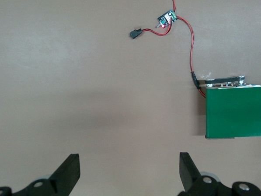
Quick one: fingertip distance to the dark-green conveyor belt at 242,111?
The Euclidean distance from the gripper fingertips to the dark-green conveyor belt at 242,111 is 43.4 centimetres.

